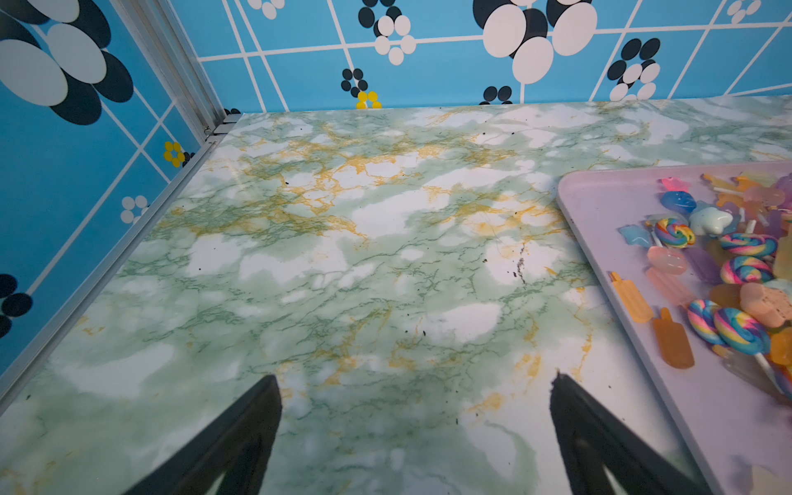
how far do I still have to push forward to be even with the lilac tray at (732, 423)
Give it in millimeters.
25 mm
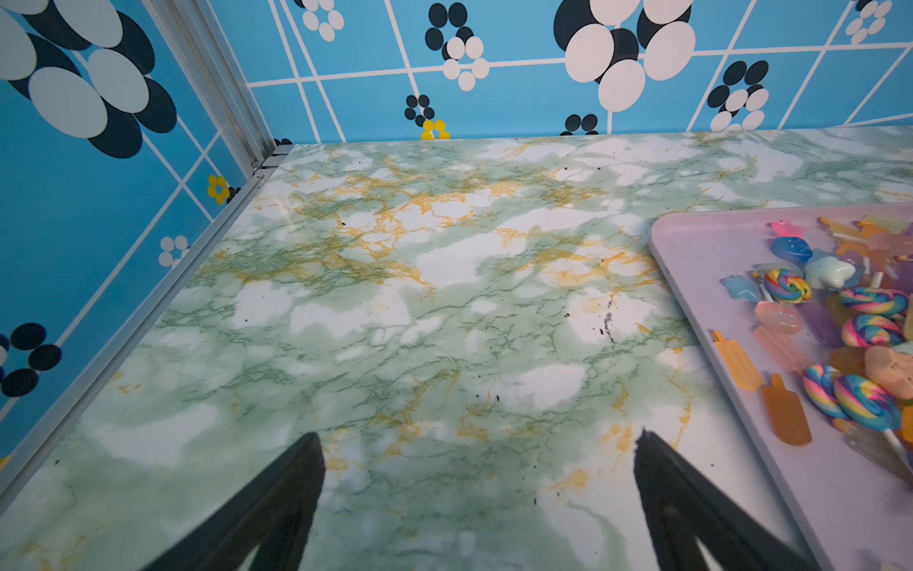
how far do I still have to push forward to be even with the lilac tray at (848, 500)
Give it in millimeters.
24 mm
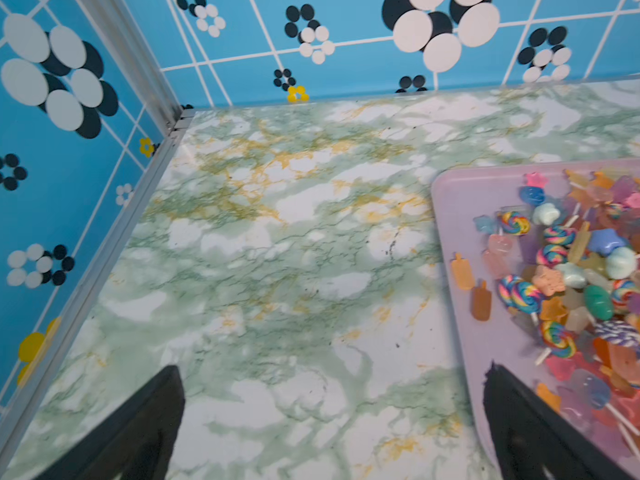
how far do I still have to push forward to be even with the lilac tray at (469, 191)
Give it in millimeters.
262 mm
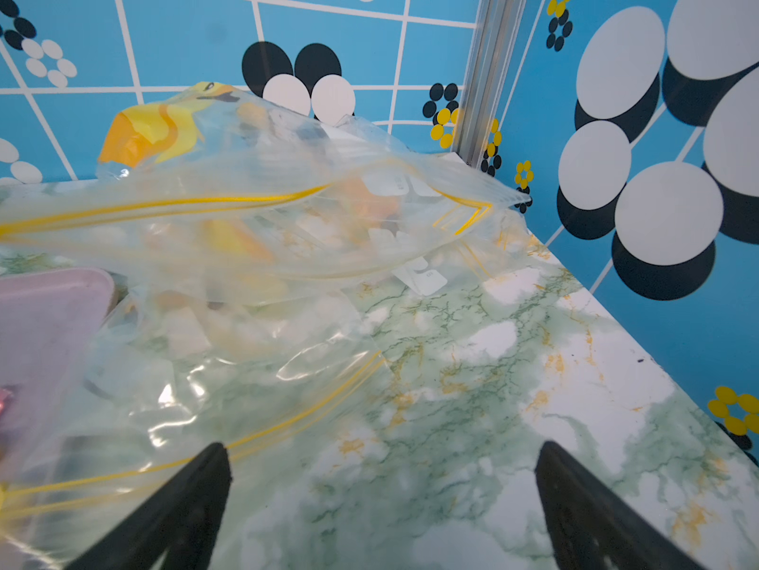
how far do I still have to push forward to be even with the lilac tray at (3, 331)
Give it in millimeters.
102 mm
